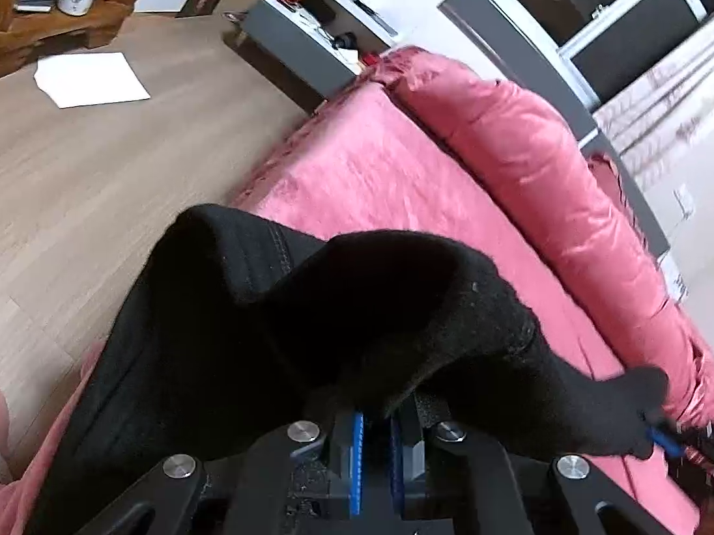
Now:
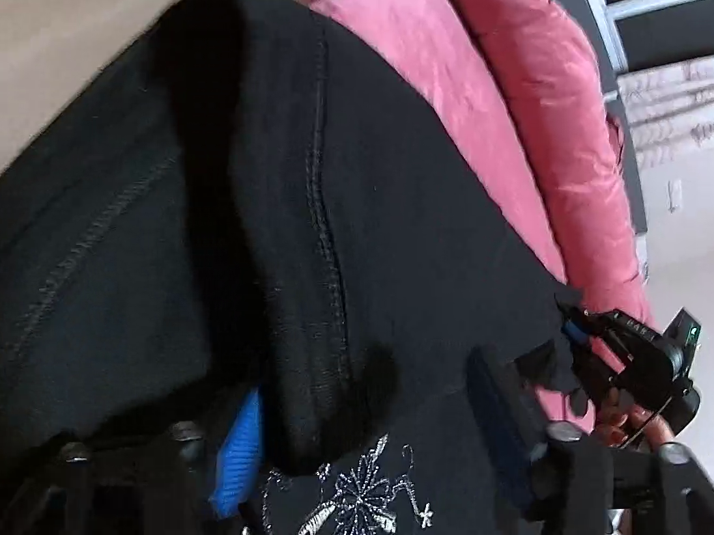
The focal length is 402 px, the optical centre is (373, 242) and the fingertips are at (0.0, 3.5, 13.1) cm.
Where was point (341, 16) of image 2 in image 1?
[303, 192]
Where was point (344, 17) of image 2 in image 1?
[307, 192]
